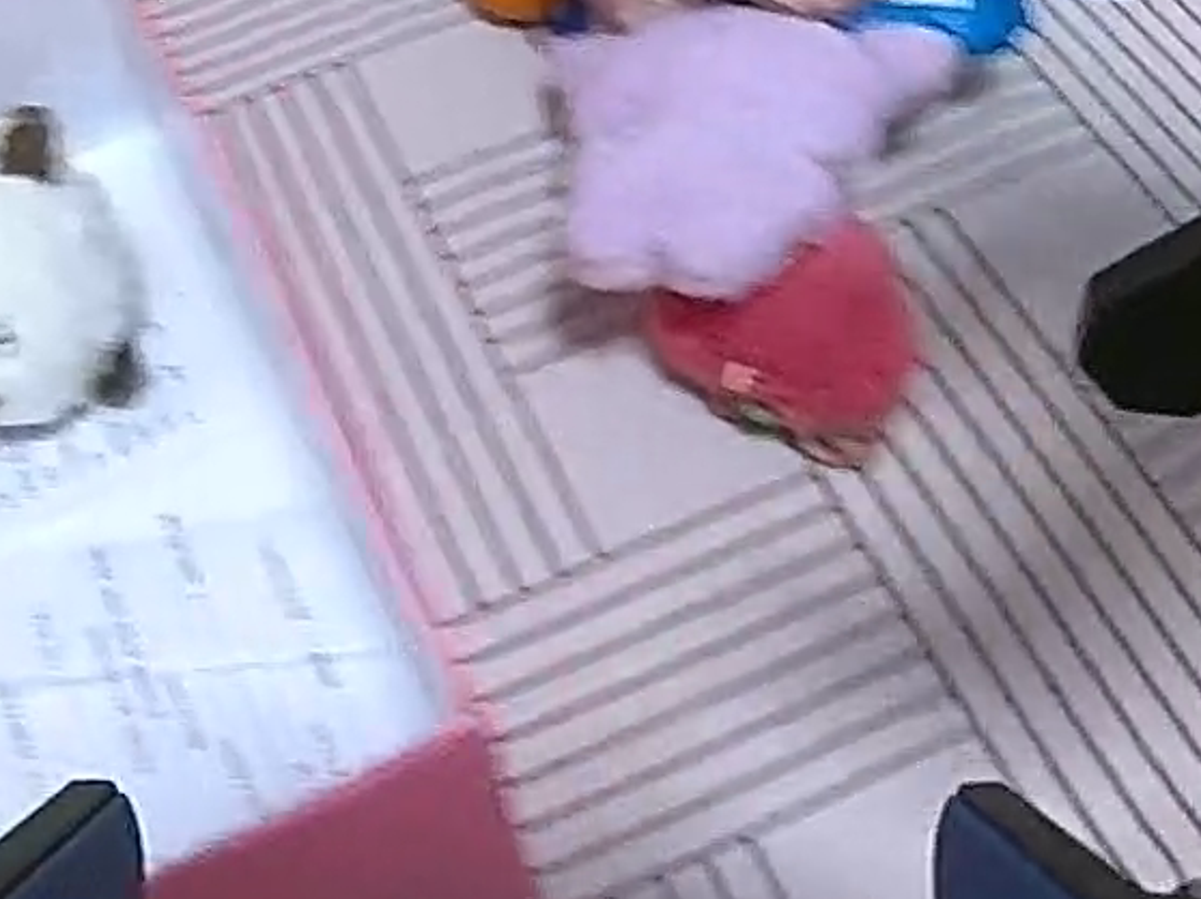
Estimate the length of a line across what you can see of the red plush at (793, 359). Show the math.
Actual size ≈ 4.5 cm
Edges: (761, 284), (835, 458)
Size in the image = √((835 - 761)² + (458 - 284)²) = 189 px
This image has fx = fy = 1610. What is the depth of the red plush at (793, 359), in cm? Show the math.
Depth = focal length · actual size / size in the image = 1610 · 4.5 / 189 = 38.3 cm
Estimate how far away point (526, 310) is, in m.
0.419
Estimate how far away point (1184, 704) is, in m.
0.331
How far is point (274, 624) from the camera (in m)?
0.368
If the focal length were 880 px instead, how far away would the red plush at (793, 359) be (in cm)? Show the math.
Depth = focal length · actual size / size in the image = 880 · 4.5 / 189 = 21.0 cm
